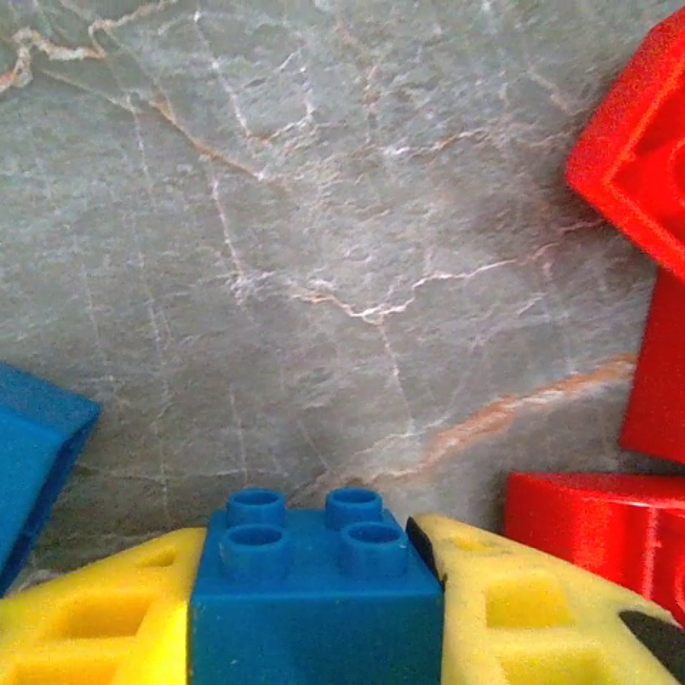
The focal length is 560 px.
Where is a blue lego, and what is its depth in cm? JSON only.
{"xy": [310, 595], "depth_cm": 6.5}
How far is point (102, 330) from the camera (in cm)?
9.8
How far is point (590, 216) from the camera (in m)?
0.119
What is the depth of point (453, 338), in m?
0.113
